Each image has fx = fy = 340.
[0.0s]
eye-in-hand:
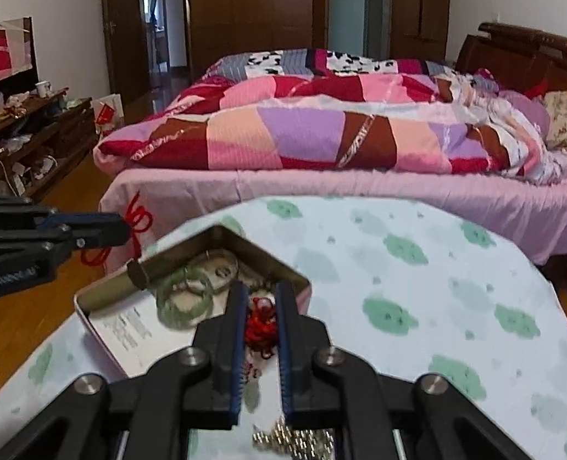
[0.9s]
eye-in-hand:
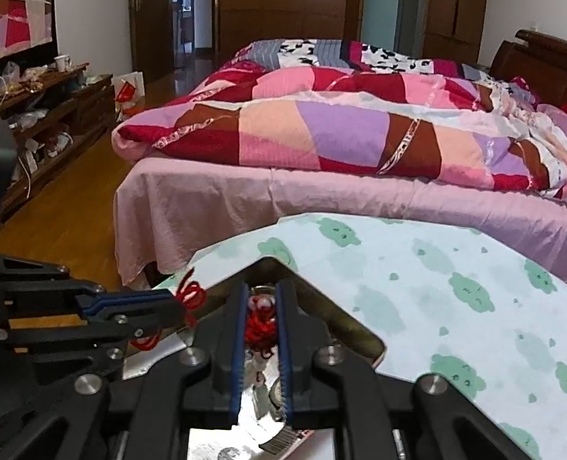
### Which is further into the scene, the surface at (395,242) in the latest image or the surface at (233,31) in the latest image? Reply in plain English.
The surface at (233,31) in the latest image is further.

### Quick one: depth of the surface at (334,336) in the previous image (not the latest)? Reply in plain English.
Looks like 33.4 centimetres.

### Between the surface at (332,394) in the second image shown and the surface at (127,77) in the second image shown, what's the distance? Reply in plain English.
Straight line: 317.2 centimetres.

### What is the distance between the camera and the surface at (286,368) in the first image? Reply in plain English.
Approximately 8.0 centimetres.

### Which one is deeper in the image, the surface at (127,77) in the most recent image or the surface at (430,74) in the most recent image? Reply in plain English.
Looks like the surface at (127,77) in the most recent image.

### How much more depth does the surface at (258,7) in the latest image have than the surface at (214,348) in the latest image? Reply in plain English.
Looks like 253.4 centimetres.

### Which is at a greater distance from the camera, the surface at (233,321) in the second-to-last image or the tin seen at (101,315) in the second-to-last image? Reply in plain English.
The tin seen at (101,315) in the second-to-last image is deeper.

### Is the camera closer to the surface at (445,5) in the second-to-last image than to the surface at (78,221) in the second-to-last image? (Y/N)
N

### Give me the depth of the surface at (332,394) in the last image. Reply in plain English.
About 7.2 centimetres from the camera.

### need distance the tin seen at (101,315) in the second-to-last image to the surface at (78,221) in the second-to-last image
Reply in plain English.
~18.4 centimetres

